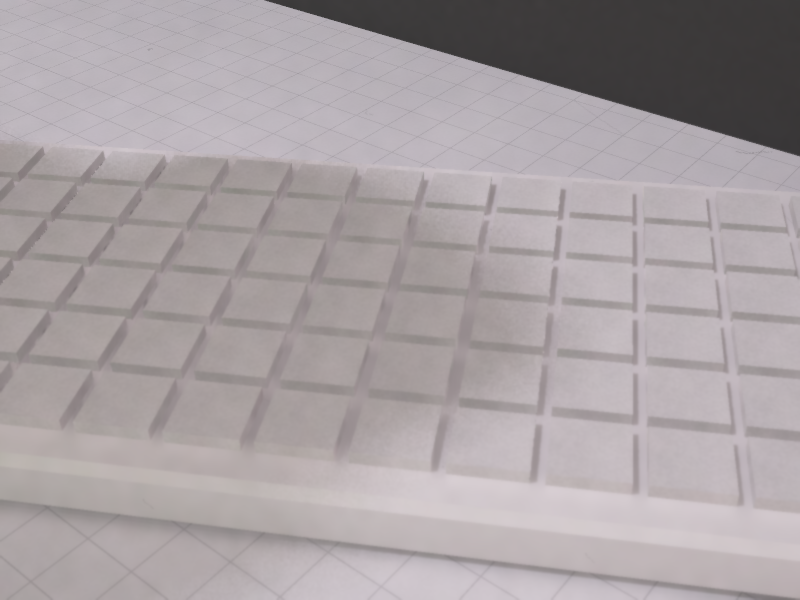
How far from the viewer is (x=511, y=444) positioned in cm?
20.2

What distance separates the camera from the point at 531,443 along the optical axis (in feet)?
0.661

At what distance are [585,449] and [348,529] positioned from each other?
4.8cm

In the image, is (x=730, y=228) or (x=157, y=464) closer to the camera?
(x=157, y=464)

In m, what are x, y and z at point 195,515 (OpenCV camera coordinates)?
(-0.040, 0.043, 0.205)

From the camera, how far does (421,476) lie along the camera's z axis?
0.199 m

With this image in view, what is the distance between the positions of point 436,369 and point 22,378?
0.289 ft

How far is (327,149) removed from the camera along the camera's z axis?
33.7 cm

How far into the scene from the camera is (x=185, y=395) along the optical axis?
0.215 metres

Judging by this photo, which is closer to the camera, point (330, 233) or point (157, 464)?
point (157, 464)

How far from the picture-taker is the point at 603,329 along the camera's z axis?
0.754ft

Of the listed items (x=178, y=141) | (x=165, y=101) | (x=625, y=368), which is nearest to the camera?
(x=625, y=368)

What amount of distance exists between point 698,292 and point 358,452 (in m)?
0.092

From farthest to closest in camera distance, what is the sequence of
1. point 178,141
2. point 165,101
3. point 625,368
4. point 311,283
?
point 165,101, point 178,141, point 311,283, point 625,368

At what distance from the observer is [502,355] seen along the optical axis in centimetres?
22.3

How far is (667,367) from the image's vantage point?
0.718ft

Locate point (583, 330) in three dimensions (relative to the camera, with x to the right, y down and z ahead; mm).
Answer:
(41, 7, 230)

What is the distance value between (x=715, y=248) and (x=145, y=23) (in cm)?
27.1

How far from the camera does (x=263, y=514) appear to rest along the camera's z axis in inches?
7.94

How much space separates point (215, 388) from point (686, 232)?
12.4cm

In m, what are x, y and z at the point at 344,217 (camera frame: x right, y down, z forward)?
(-0.015, -0.022, 0.276)

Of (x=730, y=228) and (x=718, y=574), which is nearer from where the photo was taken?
(x=718, y=574)
